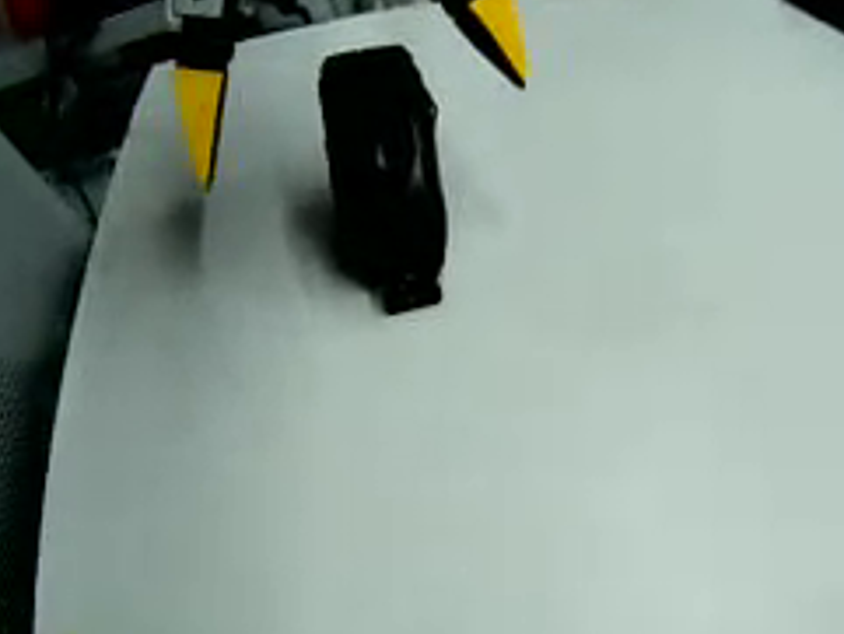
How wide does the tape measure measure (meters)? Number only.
0.045

